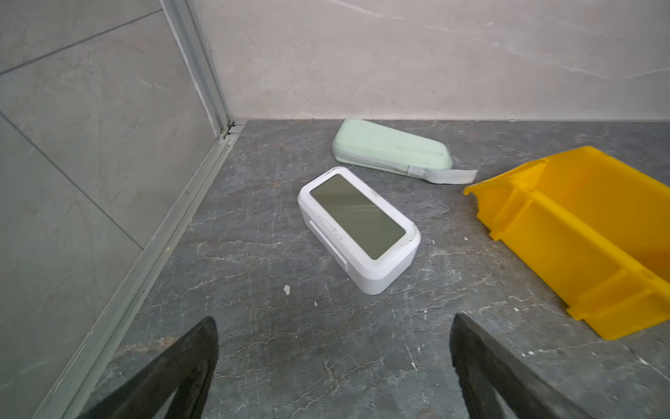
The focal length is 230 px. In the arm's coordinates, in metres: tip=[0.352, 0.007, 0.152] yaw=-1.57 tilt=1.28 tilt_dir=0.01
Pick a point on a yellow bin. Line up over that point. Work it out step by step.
Yellow bin: pixel (571, 220)
Where the gripper would land: (342, 399)
Gap right in the image: about 0.201 m
Gap up in the image: about 0.098 m
Image right, in the arm's axes = (cos(yaw), sin(yaw)) = (cos(-1.57), sin(-1.57)) = (0.001, -1.000)
Image up, in the arm's axes = (-sin(yaw), cos(yaw)) = (1.000, 0.001)
Move = gap right * image right + gap up * image up = 0.201 * (0.001, -1.000) + 0.098 * (1.000, 0.001) = (0.098, -0.201) m
Target = tip + move = (0.352, 0.007) + (0.098, -0.201) = (0.450, -0.194) m
Distance to move = sqrt(0.098^2 + (-0.201)^2) = 0.224 m
Already lined up (within 0.02 m)? 0.224 >= 0.02, so no
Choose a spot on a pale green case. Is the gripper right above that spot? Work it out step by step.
Pale green case: pixel (373, 146)
Where the gripper would land: (342, 399)
Gap right in the image: about 0.057 m
Gap up in the image: about 0.268 m
Image right, in the arm's axes = (cos(yaw), sin(yaw)) = (cos(-1.57), sin(-1.57)) = (0.001, -1.000)
Image up, in the arm's axes = (-sin(yaw), cos(yaw)) = (1.000, 0.001)
Move = gap right * image right + gap up * image up = 0.057 * (0.001, -1.000) + 0.268 * (1.000, 0.001) = (0.268, -0.057) m
Target = tip + move = (0.352, 0.007) + (0.268, -0.057) = (0.620, -0.050) m
Distance to move = sqrt(0.268^2 + (-0.057)^2) = 0.274 m
Lined up (within 0.02 m)? 0.274 >= 0.02, so no
